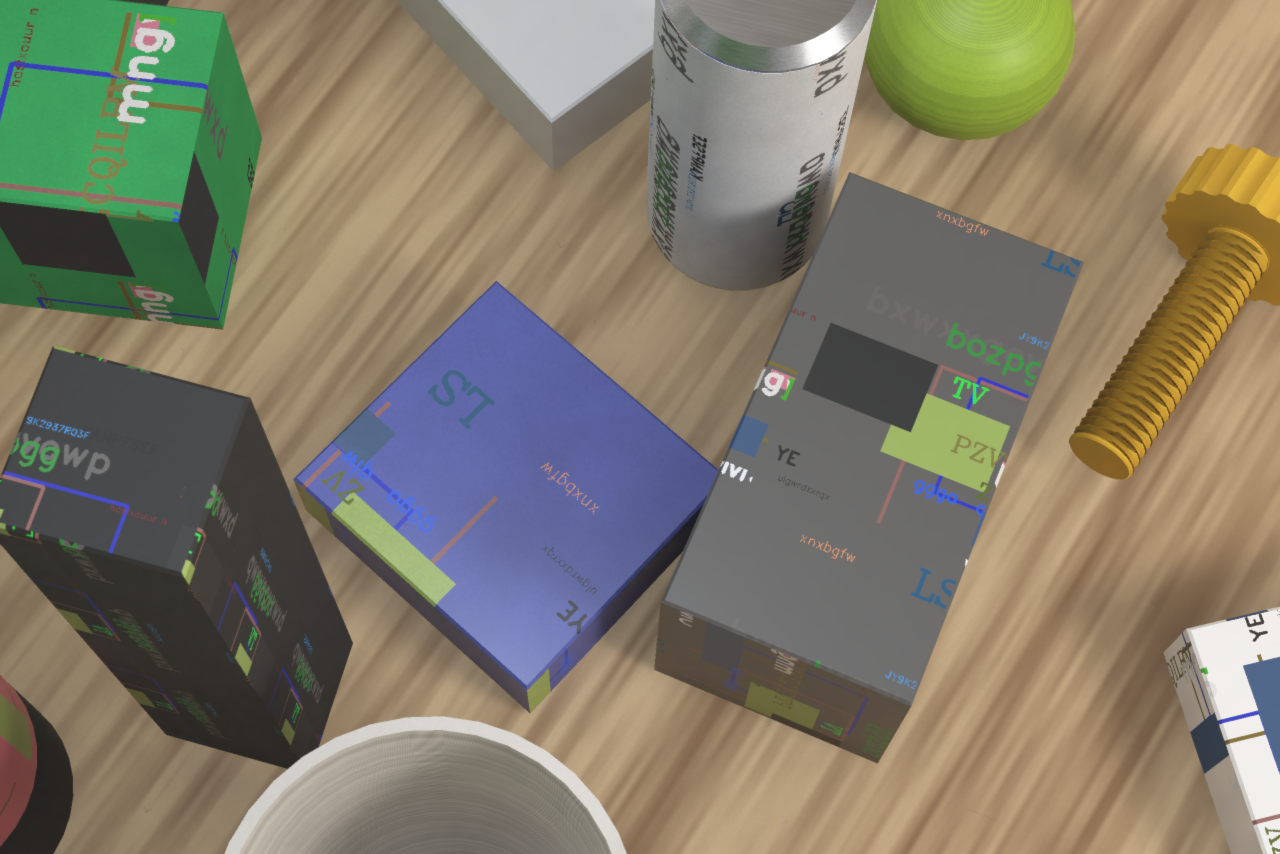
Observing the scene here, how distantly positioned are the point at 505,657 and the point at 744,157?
0.142 metres

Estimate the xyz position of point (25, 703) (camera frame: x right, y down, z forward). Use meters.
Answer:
(-0.155, 0.070, 0.549)

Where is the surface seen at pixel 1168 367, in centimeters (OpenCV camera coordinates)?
(14.3, -1.6, 58.8)

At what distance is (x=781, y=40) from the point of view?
1.658 ft

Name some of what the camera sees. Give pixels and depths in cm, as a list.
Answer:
- bolt [1199,306]: 59.5 cm

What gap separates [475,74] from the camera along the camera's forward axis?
2.108 ft

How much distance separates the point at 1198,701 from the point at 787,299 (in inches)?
6.35

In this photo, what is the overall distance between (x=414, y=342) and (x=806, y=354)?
13.0cm

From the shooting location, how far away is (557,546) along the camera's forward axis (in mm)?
572

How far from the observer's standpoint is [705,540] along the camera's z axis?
53.1 cm

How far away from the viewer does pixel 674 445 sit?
1.912 ft

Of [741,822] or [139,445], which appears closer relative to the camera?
[139,445]

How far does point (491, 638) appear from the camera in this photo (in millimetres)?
563

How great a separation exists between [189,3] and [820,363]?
24.2 cm

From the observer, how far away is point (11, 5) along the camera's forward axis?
57.6 cm

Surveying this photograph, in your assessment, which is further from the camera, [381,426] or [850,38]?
[381,426]

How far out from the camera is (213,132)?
22.91 inches

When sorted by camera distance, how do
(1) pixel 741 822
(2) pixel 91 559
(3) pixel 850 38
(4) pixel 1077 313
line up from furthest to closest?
(4) pixel 1077 313, (1) pixel 741 822, (3) pixel 850 38, (2) pixel 91 559
